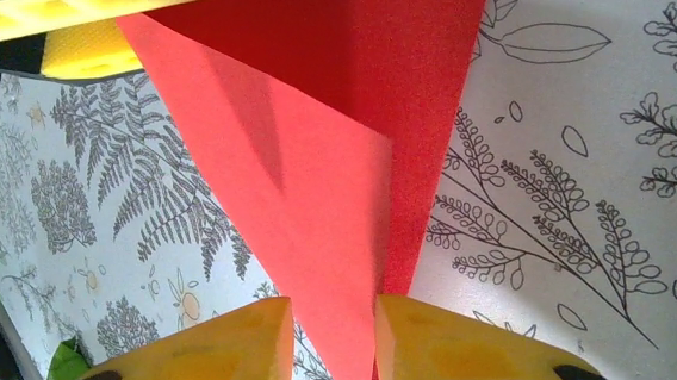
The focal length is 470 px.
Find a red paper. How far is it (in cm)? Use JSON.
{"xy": [361, 12], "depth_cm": 11.5}
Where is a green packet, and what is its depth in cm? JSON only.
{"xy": [69, 363], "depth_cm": 23.4}
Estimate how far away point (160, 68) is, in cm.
13.2
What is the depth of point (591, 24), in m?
0.091
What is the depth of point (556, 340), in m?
0.099
